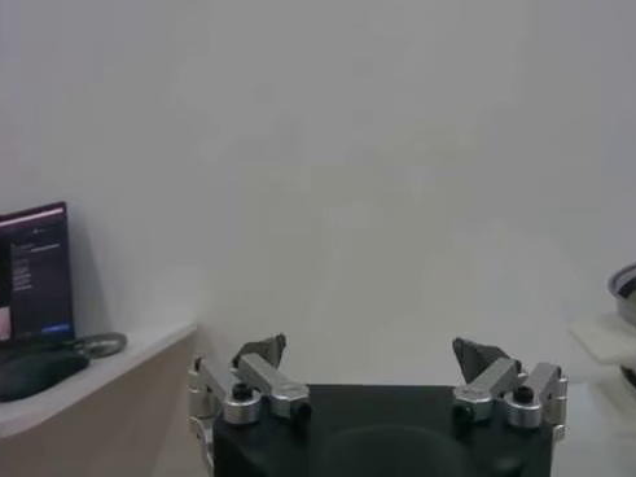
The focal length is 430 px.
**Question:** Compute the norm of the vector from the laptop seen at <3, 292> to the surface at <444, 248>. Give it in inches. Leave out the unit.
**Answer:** 31.4

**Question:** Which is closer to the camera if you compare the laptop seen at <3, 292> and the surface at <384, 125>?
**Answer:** surface at <384, 125>

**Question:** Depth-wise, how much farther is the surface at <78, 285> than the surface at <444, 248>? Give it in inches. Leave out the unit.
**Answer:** 6.4

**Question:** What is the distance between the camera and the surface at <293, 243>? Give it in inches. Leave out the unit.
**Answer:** 29.3

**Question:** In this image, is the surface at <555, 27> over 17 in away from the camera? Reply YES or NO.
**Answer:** YES

